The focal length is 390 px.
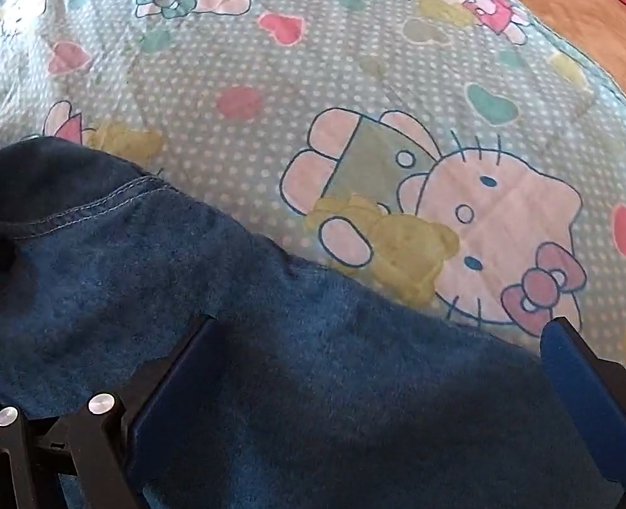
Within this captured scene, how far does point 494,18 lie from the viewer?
198 mm

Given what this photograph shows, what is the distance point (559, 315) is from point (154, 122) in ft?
0.610

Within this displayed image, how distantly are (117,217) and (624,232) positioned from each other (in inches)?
8.08

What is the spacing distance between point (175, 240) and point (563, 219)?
150mm

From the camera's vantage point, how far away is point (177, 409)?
8.6cm

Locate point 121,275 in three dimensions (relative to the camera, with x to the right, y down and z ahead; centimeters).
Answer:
(-5.9, 0.8, 11.1)

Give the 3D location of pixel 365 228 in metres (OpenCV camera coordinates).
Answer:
(0.019, -0.009, 0.140)

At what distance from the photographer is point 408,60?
17.8 centimetres

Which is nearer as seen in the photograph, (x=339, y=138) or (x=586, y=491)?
(x=586, y=491)

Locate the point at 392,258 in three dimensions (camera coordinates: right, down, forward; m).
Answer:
(0.028, 0.001, 0.136)

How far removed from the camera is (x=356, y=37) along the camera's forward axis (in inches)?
7.24

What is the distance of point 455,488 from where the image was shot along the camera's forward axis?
9.5 cm

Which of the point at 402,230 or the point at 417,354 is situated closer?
the point at 417,354

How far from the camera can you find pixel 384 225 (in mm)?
141

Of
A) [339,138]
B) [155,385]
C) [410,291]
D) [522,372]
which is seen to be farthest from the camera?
[339,138]

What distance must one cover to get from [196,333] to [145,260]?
3.1 cm

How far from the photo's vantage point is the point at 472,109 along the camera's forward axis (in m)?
0.164

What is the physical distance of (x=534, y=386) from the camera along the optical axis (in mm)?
108

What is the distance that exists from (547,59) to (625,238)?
0.121 meters

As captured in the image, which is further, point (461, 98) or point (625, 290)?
point (461, 98)

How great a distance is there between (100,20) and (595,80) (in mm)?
316

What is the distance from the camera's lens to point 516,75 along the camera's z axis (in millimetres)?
176

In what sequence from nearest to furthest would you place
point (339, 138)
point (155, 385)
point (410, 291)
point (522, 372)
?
point (155, 385), point (522, 372), point (410, 291), point (339, 138)
